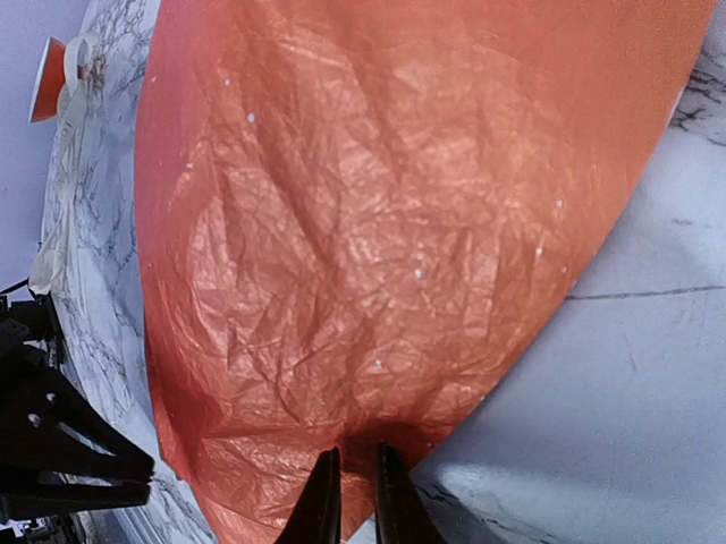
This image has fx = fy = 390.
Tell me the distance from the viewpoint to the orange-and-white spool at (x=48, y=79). Close to 331 mm.
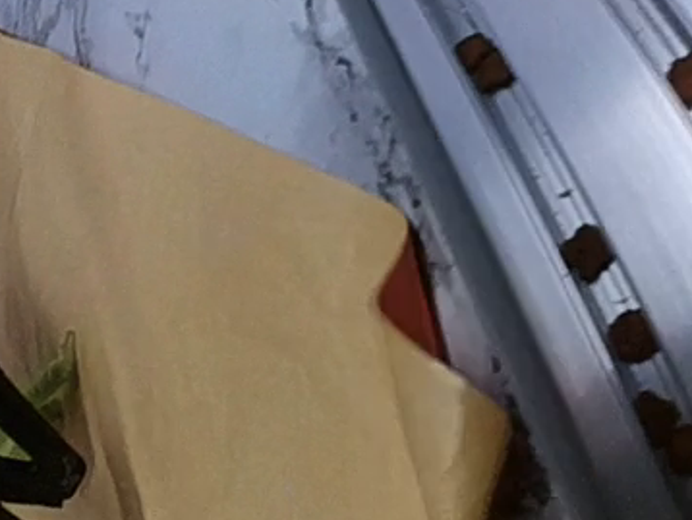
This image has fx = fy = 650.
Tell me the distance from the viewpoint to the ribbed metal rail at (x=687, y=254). Close to 84 mm.
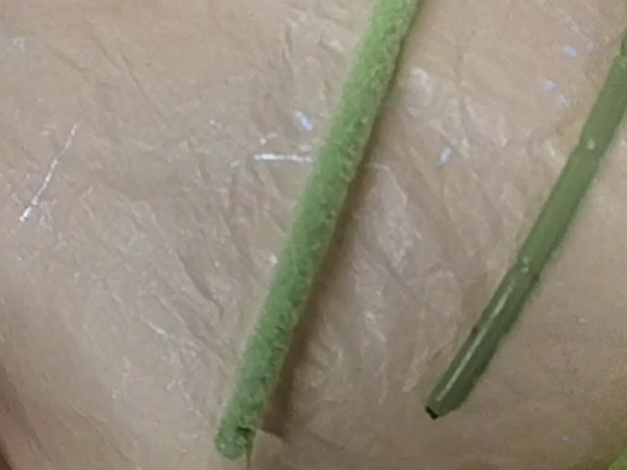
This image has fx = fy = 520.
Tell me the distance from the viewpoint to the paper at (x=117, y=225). Close to 108 mm.
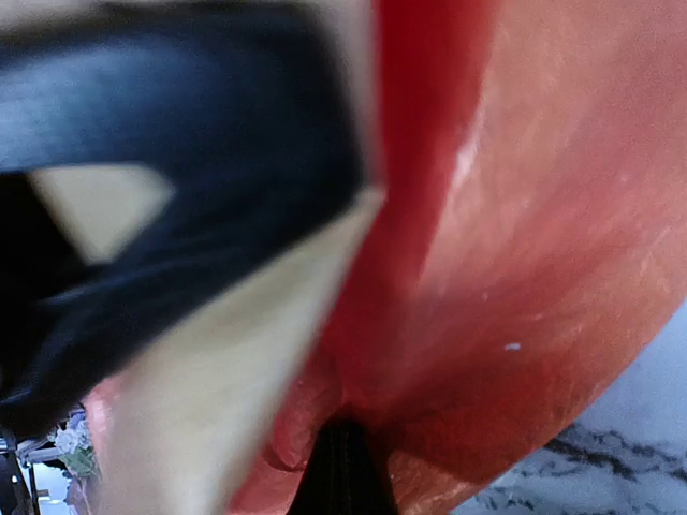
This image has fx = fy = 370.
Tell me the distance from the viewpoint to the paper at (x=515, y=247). Close to 68 mm.
